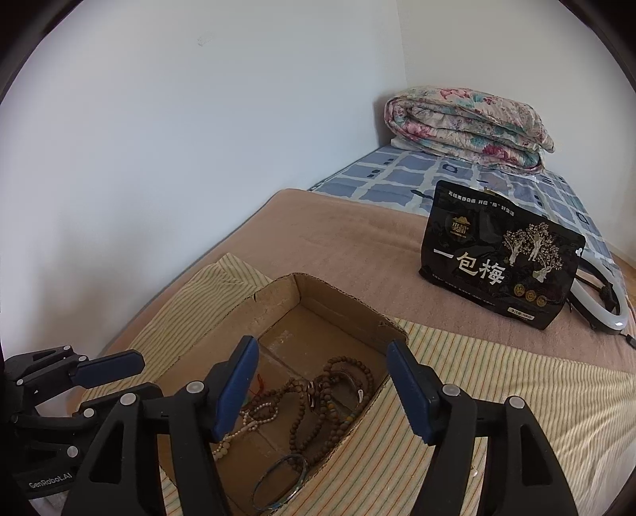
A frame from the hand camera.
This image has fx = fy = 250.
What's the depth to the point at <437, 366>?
Somewhere near 248 mm.
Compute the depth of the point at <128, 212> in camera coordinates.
The camera is 311 mm from the point at <128, 212>.
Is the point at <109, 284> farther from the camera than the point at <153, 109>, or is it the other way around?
the point at <109, 284>
